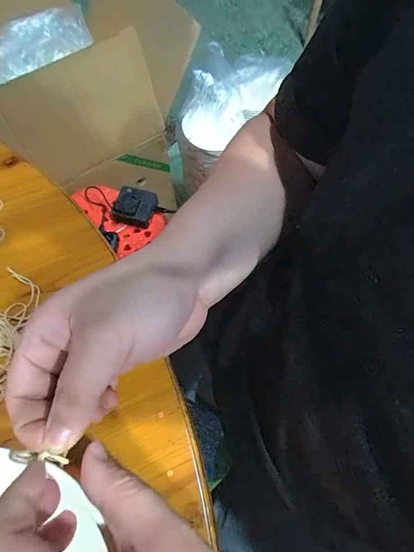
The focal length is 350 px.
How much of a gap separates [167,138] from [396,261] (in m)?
0.74

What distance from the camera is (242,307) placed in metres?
0.34

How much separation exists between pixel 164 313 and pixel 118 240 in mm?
531

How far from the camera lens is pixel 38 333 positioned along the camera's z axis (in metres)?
0.19

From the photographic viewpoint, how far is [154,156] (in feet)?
3.06

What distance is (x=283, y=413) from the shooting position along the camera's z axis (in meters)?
0.30

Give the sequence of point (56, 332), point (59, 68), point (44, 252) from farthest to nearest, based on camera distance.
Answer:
1. point (59, 68)
2. point (44, 252)
3. point (56, 332)

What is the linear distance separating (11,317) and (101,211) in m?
0.43

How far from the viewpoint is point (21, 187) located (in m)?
0.42

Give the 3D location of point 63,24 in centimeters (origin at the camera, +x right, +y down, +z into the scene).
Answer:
(-31.7, -55.4, 76.7)

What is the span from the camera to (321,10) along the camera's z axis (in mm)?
1451

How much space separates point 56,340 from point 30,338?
15 mm

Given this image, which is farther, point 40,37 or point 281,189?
point 40,37

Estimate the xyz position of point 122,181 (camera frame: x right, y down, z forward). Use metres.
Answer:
(-0.216, -0.241, 0.887)

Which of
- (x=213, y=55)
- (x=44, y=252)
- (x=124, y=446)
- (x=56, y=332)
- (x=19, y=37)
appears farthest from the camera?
(x=213, y=55)

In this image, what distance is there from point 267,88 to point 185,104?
23.3cm

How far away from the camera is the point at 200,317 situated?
9.44 inches

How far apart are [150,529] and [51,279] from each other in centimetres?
28.6

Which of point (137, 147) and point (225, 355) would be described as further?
point (137, 147)

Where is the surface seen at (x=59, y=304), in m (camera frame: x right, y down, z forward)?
(-0.082, 0.016, 0.193)

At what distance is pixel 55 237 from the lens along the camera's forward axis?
39.6cm

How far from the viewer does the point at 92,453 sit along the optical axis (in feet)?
0.58

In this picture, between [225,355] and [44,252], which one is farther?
[44,252]
